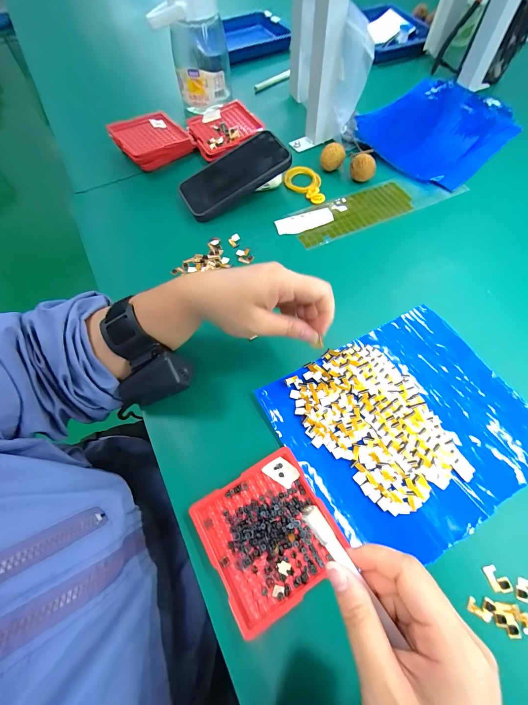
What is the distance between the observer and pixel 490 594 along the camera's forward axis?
215 millimetres

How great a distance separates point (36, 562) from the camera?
0.576 ft

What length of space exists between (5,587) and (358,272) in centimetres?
44.4

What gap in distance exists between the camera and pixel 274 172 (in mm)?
409

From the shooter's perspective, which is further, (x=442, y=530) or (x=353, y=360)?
(x=353, y=360)

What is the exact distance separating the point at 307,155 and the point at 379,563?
57.0cm

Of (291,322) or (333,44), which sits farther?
(333,44)

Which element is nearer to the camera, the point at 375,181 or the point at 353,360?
the point at 353,360

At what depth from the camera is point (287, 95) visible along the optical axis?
1.861ft

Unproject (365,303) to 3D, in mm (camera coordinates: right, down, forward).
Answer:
(144, -68, 413)

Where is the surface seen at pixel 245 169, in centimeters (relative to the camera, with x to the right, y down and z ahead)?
(-2.5, -25.7, 42.0)

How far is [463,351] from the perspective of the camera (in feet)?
1.030

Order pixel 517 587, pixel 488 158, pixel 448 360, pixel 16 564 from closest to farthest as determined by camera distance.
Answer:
pixel 16 564 → pixel 517 587 → pixel 448 360 → pixel 488 158

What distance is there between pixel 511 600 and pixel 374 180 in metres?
0.511

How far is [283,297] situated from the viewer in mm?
232

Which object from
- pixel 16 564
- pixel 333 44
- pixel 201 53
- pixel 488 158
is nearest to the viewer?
pixel 16 564

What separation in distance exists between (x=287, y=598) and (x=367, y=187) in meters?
0.524

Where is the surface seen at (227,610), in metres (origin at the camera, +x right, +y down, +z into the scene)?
(-0.028, 0.203, 0.220)

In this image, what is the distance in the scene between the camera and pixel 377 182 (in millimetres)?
456

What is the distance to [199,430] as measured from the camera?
0.277m

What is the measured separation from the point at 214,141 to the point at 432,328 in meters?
0.427

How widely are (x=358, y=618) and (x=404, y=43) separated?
3.199 ft

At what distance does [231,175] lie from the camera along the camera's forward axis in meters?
0.421
